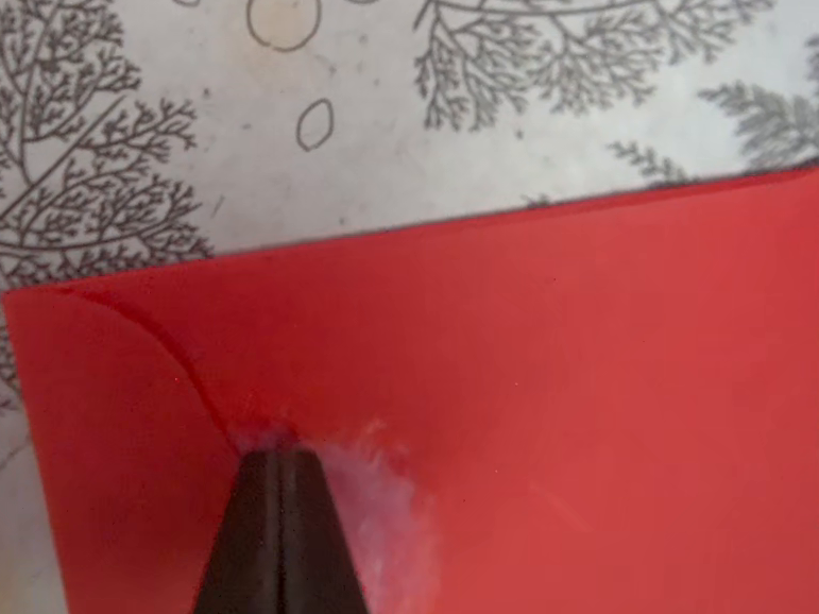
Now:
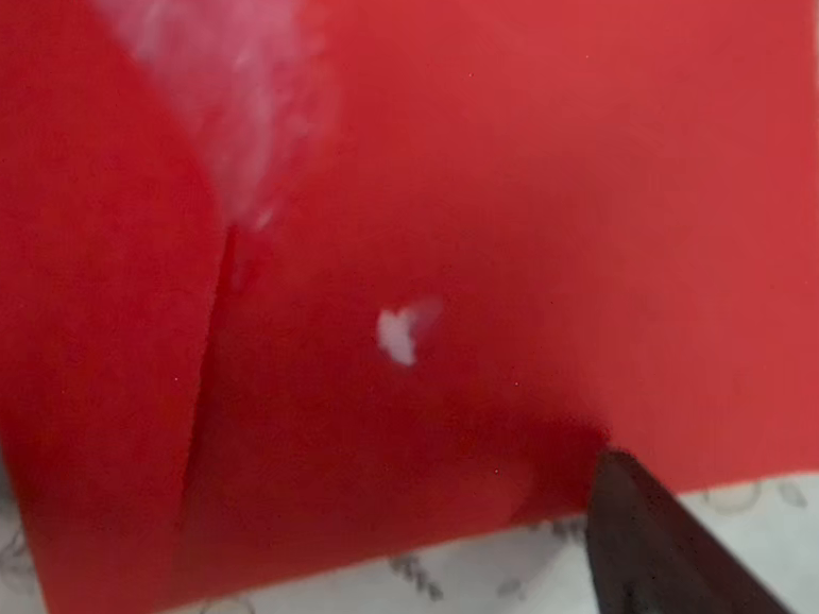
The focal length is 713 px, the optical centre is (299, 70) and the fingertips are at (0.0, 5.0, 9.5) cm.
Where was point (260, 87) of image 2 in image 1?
[377, 549]
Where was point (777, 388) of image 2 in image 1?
out of view
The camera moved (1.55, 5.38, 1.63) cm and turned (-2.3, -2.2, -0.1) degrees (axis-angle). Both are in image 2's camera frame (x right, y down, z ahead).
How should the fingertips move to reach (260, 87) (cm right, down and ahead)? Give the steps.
Same point in image 1: (377, 549)
Lens distortion: small, but non-square pixels can throw off triangulation
Estimated depth ≈ 8.3 cm
Right of the camera = (x - centre x) * depth / focal length = (260 - 299) * 8.3 / 713 = -0.5 cm
Down from the camera = (y - centre y) * depth / focal length = (87 - 70) * 8.3 / 713 = 0.2 cm
Offset = (right, down, depth) - fingertips = (-0.5, 0.2, 8.3) - (0.0, 5.0, 9.5) = (-0.5, -4.8, -1.2) cm
Would the fingertips close on that exact spot? no
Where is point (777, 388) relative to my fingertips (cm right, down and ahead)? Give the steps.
Same point in image 1: out of view, so can't triangulate
Estimated depth ≈ 9.2 cm
Right of the camera ≈ 6.2 cm
Down from the camera ≈ 3.8 cm
Offset = (right, down, depth) - fingertips = (6.2, 3.8, 9.2) - (0.0, 5.0, 9.5) = (6.2, -1.2, -0.3) cm
Would the fingertips close on that exact spot? no
